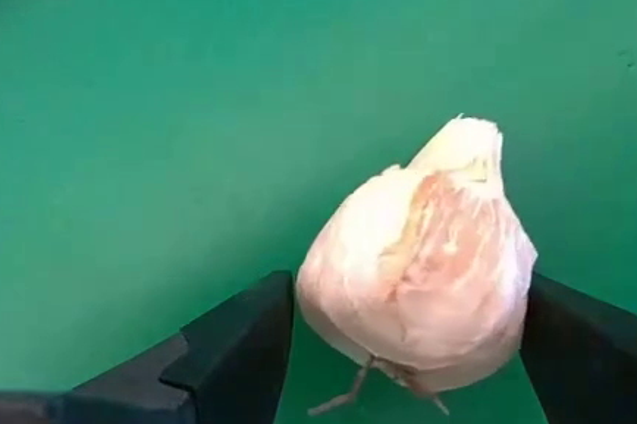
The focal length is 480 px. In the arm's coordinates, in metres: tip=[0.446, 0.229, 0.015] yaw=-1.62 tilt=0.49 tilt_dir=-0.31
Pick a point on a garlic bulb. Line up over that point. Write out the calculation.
Garlic bulb: at (416, 266)
Spot straight below the gripper: (401, 300)
Error right in the image ≈ -0.003 m
Error up in the image ≈ 0.007 m
Image right, in the arm's axes = (cos(yaw), sin(yaw)) = (cos(-1.62), sin(-1.62)) = (-0.049, -0.999)
Image up, in the arm's axes = (-sin(yaw), cos(yaw)) = (0.999, -0.049)
Move = error right × image right + error up × image up = -0.003 × (-0.049, -0.999) + 0.007 × (0.999, -0.049) = (0.007, 0.003) m
Goal = tip + move = (0.446, 0.229) + (0.007, 0.003) = (0.453, 0.232) m
Length of the move = √(0.007² + 0.003²) = 0.008 m
Already lined up (within 0.02 m)? 0.008 < 0.02, so yes
